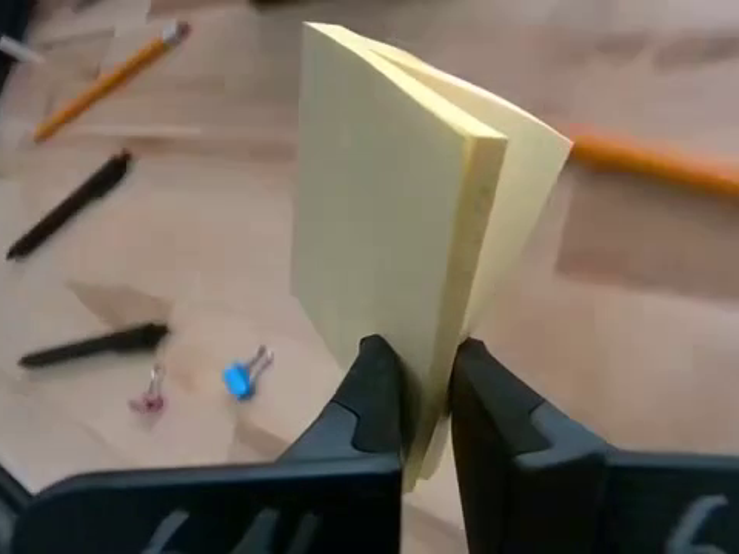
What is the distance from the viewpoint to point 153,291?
280 mm

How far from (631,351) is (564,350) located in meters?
0.020

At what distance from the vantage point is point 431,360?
0.089 metres

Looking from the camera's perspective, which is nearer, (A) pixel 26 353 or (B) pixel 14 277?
(A) pixel 26 353

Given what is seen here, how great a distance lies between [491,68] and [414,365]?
5.86 inches

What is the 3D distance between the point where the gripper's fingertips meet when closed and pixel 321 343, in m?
0.107

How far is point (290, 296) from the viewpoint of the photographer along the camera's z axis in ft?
0.740

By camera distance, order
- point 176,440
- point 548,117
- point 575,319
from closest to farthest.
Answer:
point 575,319 → point 548,117 → point 176,440

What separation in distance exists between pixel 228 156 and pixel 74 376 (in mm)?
163

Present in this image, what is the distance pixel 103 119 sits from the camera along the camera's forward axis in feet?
1.176

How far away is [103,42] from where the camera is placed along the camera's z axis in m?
0.388

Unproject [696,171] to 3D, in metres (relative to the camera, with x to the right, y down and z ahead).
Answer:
(0.098, -0.032, 0.147)

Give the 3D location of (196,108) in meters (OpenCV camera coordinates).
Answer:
(-0.103, -0.101, 0.300)

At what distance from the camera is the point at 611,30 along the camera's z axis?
0.174 m

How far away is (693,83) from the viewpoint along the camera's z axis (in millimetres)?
155

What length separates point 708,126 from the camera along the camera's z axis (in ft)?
0.493

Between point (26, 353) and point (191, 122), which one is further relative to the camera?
point (26, 353)

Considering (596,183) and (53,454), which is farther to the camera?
(53,454)

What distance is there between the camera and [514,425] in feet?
0.224

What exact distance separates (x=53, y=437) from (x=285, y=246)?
19.7cm

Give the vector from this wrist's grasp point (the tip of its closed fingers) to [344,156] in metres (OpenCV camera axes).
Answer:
(-0.019, -0.045, 0.002)

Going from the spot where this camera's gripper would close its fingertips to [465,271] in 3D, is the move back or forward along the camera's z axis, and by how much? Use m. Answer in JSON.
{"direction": "back", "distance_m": 0.027}

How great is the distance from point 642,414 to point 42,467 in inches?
12.71

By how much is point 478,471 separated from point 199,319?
0.203 metres

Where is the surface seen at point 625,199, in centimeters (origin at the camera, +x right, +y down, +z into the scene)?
(8.3, -2.5, 15.9)

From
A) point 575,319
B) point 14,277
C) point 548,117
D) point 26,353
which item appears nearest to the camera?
point 575,319

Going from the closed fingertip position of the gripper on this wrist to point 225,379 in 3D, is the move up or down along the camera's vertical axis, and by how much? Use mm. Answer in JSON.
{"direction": "down", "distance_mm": 27}
